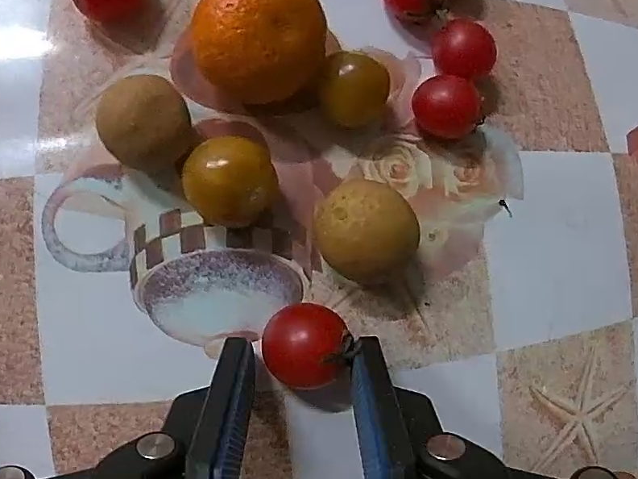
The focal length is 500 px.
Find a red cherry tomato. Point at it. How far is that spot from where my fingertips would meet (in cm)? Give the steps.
Where the fingertips would meet: pixel (301, 353), depth ≈ 13.1 cm
Red cherry tomato: pixel (304, 341), depth ≈ 11.4 cm
Ahead = object depth - fingertip depth = 11.4 - 13.1 = -1.7 cm
Right of the fingertips ≈ 0.1 cm
Down from the fingertips ≈ -0.7 cm
Distance = √(ahead² + right² + down²) = √((-1.7)² + 0.1² + (-0.7)²) = 1.8 cm
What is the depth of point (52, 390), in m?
0.116
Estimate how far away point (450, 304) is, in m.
0.141
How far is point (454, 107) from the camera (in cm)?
13.6
